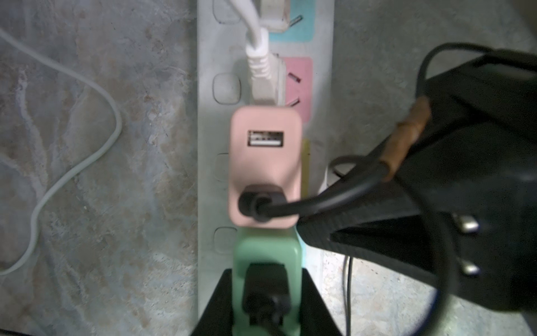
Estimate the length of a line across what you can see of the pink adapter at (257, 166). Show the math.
Real span ≈ 2.8 cm
Endpoints: (229, 166), (301, 168)
Apparent span = √((301 - 229)² + (168 - 166)²) = 72 px
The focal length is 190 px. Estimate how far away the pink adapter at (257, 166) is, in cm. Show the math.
Distance = focal length · real span / apparent span = 190 · 2.8 / 72 = 7.4 cm
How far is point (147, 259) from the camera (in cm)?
14.7
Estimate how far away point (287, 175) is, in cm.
7.2
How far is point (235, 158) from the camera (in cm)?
7.1
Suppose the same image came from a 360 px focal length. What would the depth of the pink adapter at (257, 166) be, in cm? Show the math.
Distance = focal length · real span / apparent span = 360 · 2.8 / 72 = 14.0 cm
